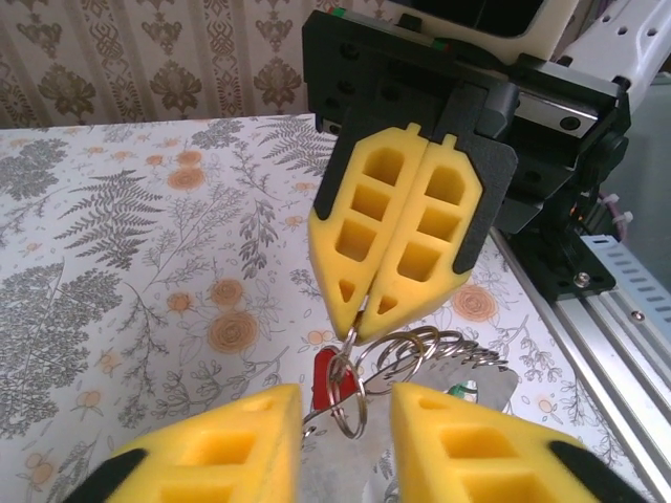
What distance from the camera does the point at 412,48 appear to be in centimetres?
12.4

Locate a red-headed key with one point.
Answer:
(327, 369)

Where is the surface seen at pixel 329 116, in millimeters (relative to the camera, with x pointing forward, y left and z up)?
(165, 4, 55)

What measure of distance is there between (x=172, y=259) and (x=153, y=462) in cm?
33.8

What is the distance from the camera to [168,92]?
570 mm

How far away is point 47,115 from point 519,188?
649mm

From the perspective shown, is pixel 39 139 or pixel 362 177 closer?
pixel 362 177

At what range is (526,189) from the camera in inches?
6.15

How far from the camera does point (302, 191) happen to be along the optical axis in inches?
17.73

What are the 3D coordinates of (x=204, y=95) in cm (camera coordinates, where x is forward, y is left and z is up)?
(58.3, 19.2, 22.4)

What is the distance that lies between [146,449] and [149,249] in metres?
0.349

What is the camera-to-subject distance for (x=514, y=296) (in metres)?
0.359

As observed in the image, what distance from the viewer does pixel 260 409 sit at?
7.9 centimetres

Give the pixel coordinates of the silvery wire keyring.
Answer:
(425, 351)

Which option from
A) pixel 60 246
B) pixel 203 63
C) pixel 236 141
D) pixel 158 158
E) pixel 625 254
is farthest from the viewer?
pixel 203 63

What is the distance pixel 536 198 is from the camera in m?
0.158

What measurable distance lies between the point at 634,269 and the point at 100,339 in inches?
18.80

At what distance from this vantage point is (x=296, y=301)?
1.134 ft

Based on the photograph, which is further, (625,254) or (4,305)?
(625,254)
